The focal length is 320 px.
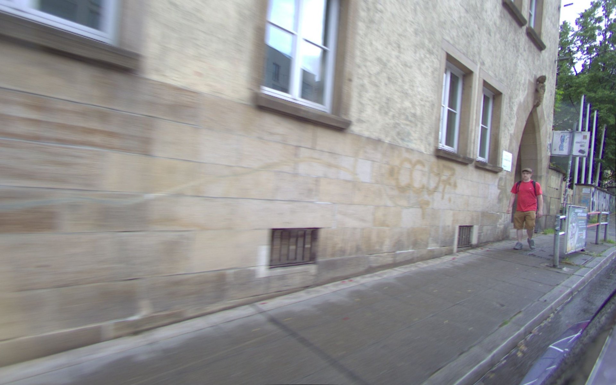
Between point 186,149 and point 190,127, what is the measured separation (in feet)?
0.66

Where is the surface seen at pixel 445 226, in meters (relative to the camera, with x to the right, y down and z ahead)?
(2.71, 0.69, 6.10)

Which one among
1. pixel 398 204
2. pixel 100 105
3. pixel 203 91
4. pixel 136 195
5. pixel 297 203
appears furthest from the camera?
pixel 398 204

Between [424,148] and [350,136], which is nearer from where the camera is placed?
[350,136]

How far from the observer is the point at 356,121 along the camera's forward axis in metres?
4.32

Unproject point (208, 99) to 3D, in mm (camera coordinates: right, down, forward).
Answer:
(-891, -798, 2967)

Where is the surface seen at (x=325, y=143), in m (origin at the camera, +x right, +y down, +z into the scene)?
(0.27, -0.55, 3.98)

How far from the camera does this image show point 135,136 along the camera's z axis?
260 centimetres

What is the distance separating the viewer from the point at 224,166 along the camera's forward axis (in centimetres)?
312

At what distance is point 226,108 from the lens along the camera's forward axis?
3.09 meters

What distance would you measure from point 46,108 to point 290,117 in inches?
85.2

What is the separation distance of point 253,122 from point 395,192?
2676mm

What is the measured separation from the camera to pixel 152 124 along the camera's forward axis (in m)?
2.68

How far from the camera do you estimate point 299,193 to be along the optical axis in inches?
147

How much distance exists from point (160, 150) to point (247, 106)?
0.95m

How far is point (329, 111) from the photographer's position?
4286 mm

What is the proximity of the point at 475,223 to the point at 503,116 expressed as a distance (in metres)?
2.79

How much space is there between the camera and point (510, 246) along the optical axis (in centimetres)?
723

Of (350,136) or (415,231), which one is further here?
(415,231)

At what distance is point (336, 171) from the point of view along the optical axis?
4.11m

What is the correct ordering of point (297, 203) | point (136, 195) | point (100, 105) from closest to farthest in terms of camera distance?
point (100, 105) < point (136, 195) < point (297, 203)

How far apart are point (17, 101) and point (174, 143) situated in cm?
104

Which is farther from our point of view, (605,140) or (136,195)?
(605,140)
